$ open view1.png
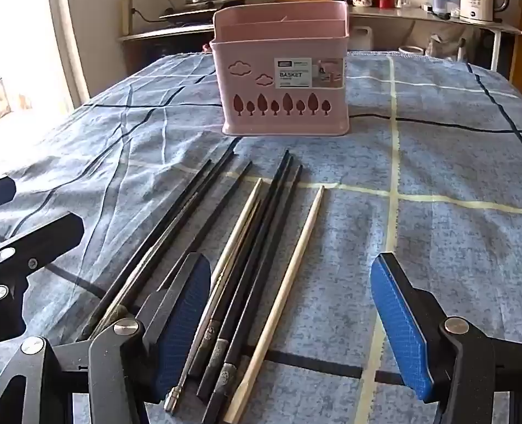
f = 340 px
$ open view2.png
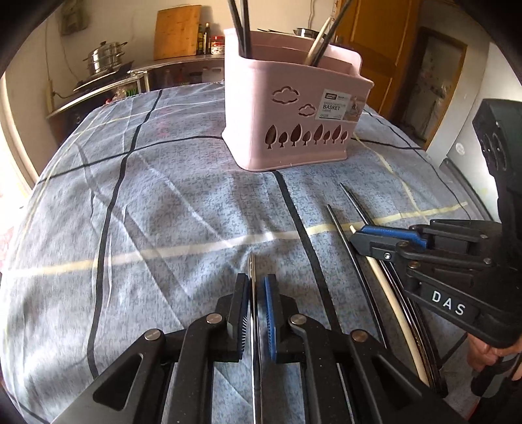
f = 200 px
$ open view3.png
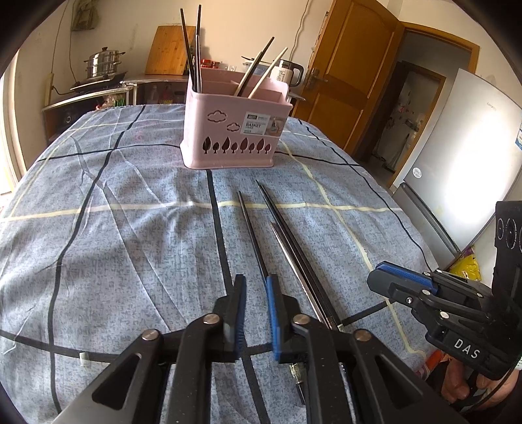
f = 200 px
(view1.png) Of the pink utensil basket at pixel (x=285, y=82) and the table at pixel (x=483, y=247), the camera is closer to the table.
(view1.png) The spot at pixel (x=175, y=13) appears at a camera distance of 51.6 in.
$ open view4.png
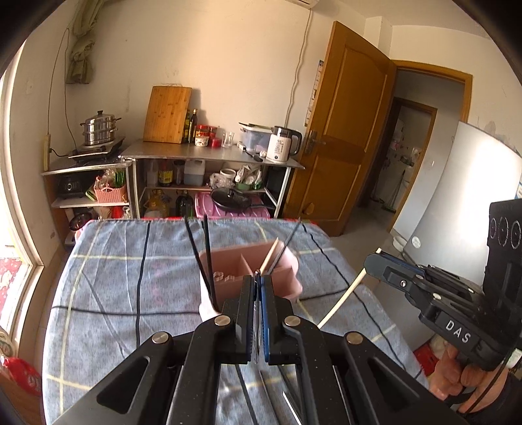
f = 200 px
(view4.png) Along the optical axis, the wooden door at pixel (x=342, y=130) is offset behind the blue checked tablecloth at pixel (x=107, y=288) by 40.5 in.
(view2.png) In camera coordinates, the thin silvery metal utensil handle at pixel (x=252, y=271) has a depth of 5.1 in.
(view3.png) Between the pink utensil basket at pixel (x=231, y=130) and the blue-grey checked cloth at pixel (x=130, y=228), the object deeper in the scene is the pink utensil basket.
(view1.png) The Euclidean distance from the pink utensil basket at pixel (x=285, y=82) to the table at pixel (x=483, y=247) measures 9.7 in.
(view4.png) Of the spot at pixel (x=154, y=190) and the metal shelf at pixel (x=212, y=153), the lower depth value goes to the metal shelf at pixel (x=212, y=153).
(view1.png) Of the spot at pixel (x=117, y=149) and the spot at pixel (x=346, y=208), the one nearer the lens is the spot at pixel (x=346, y=208).
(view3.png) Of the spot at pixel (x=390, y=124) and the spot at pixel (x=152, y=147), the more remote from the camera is the spot at pixel (x=390, y=124).
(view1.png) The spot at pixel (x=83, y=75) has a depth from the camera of 52.9 in.
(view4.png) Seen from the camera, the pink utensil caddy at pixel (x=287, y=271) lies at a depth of 12.8 in.
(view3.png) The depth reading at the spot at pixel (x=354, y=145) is 66.9 in.
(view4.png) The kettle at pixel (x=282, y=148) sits 47.6 in from the camera.
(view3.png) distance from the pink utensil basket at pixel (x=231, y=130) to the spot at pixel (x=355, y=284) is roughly 9.7 in
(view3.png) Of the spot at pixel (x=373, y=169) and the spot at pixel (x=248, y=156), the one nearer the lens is the spot at pixel (x=248, y=156).
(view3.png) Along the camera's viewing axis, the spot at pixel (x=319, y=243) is 8.8 in out.
